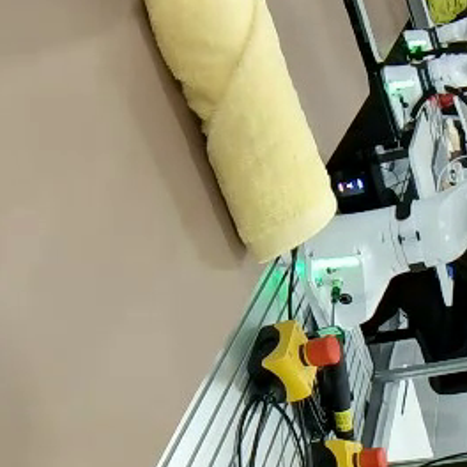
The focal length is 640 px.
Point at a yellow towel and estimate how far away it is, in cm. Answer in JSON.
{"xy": [239, 92], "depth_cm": 40.8}
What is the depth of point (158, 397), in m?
0.361
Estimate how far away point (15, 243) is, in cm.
27.0
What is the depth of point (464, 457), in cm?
75.4
